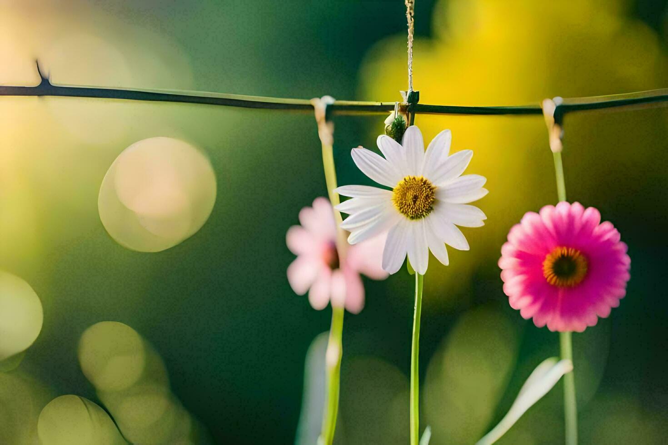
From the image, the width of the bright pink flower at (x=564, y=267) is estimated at 4 centimetres.
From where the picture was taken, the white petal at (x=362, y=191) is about 17 centimetres away.
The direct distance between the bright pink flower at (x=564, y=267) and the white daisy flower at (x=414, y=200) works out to 5 centimetres.
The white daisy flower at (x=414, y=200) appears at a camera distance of 17 centimetres.
